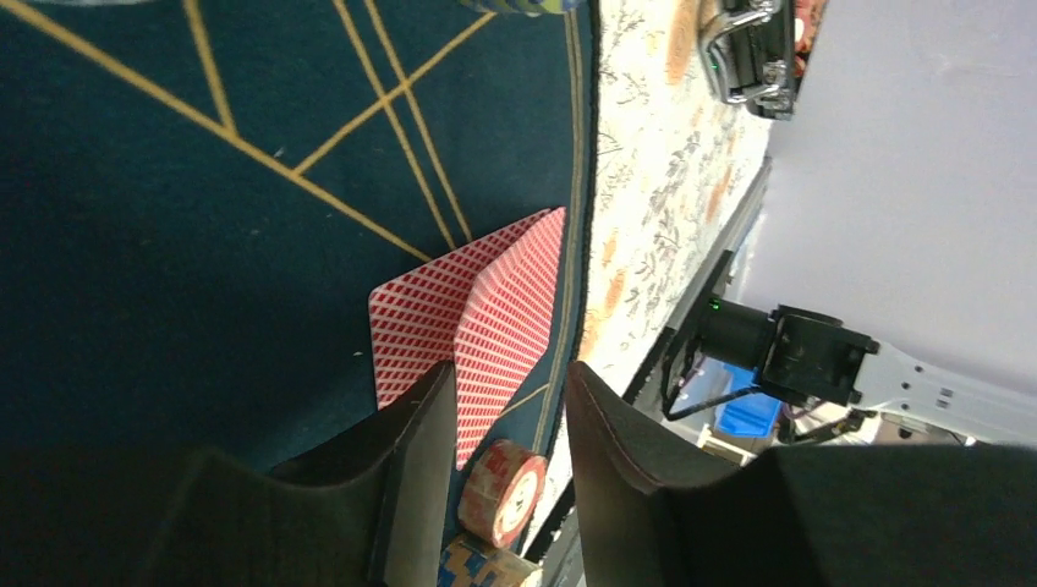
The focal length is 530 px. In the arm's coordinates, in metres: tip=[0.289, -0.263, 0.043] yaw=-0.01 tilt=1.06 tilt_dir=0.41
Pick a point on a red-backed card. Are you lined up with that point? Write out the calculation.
Red-backed card: pixel (466, 311)
Where the gripper would land if lowered vertically: (460, 345)
Error right in the picture ≈ 0.004 m
Error up in the picture ≈ 0.010 m
Picture right, in the arm's axes = (cos(yaw), sin(yaw)) = (cos(-0.01), sin(-0.01)) = (1.000, -0.010)
Picture up, in the arm's axes = (-sin(yaw), cos(yaw)) = (0.010, 1.000)
Move = error right × picture right + error up × picture up = 0.004 × (1.000, -0.010) + 0.010 × (0.010, 1.000) = (0.004, 0.010) m
Goal = tip + move = (0.289, -0.263) + (0.004, 0.010) = (0.293, -0.253) m
Length of the move = √(0.004² + 0.010²) = 0.011 m
Lined up (within 0.02 m)? 0.011 < 0.02, so yes
